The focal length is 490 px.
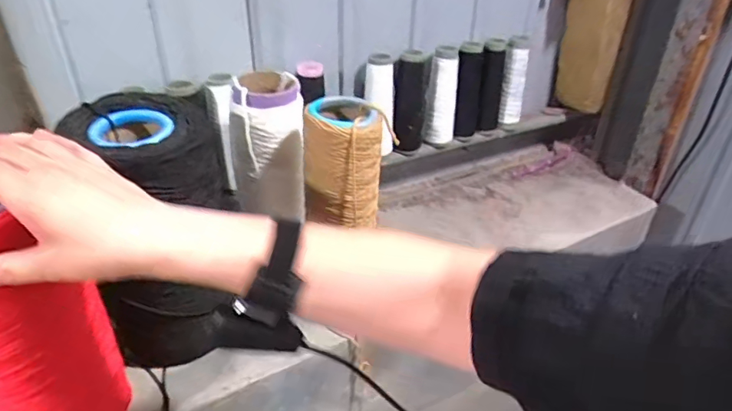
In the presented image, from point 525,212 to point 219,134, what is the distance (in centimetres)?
56.2

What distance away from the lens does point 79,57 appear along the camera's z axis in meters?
0.578

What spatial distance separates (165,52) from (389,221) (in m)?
0.442

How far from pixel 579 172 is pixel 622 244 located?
20.4cm

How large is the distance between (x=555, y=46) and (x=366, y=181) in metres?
0.644

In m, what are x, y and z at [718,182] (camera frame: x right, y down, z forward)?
(0.785, -0.050, 1.099)

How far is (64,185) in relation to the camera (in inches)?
12.30

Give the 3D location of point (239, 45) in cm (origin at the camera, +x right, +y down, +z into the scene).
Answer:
(-17.3, -21.8, 67.4)

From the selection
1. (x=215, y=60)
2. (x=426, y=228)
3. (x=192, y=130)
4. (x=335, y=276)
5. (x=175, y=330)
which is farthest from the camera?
(x=426, y=228)

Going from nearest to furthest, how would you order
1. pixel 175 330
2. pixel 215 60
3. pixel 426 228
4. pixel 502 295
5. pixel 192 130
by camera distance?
1. pixel 502 295
2. pixel 192 130
3. pixel 175 330
4. pixel 215 60
5. pixel 426 228

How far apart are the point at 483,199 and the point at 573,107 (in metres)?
0.311

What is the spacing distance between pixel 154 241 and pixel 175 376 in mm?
334

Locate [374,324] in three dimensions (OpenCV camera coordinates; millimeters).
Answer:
(6, 84, 348)

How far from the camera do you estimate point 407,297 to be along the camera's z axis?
33.7 cm

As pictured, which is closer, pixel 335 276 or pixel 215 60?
pixel 335 276

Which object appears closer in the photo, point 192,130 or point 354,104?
point 192,130

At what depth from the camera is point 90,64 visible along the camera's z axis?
1.922 feet

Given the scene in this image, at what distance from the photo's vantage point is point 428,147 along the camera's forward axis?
0.899 m

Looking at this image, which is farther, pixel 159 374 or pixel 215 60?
pixel 215 60

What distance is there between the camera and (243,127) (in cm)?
57.4

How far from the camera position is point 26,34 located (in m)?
0.575

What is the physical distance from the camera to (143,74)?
2.028 feet

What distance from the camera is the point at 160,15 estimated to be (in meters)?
0.608
